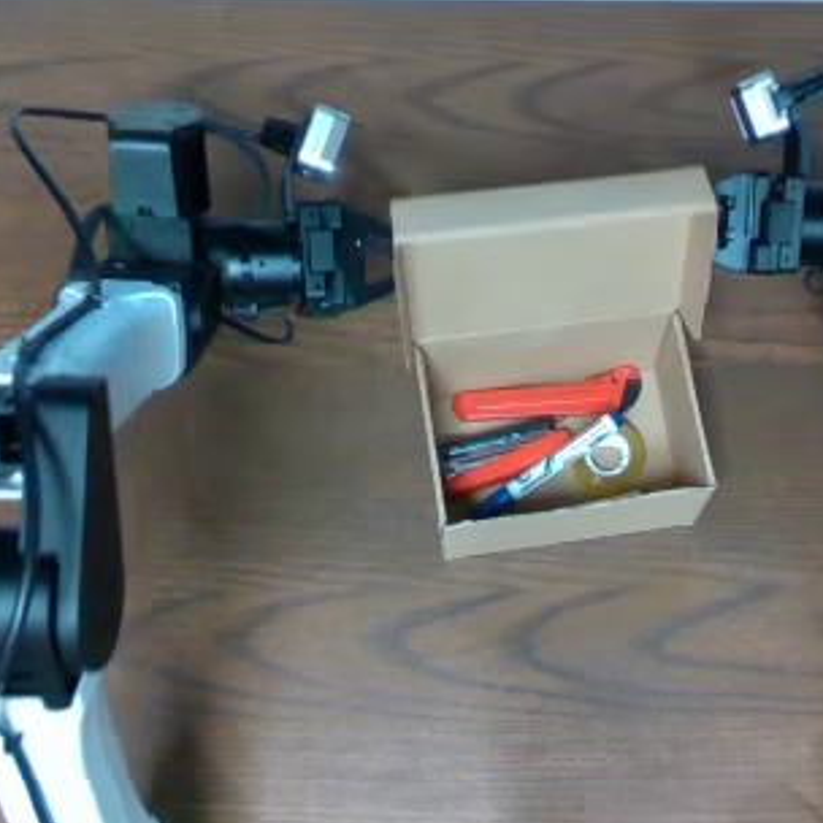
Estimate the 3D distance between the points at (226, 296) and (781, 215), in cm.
37.3
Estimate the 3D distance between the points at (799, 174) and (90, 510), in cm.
49.6
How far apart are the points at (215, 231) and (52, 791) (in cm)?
36.5
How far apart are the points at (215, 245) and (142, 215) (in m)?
0.055
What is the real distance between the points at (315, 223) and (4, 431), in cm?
28.8
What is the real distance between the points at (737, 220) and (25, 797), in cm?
55.5
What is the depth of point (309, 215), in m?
0.771
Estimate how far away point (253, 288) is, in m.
0.794
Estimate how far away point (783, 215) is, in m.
0.827
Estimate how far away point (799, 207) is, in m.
0.791
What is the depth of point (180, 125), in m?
0.739
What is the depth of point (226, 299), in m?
0.796
